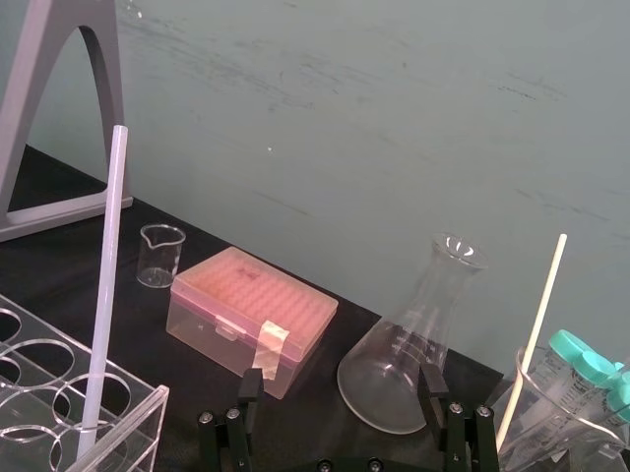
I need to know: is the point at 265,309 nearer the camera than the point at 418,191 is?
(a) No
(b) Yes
b
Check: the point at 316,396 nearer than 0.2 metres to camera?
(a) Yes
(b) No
b
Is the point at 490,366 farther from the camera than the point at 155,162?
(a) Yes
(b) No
b
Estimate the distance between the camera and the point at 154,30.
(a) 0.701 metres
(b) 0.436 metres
a
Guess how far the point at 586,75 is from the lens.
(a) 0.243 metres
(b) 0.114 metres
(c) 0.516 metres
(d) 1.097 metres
c
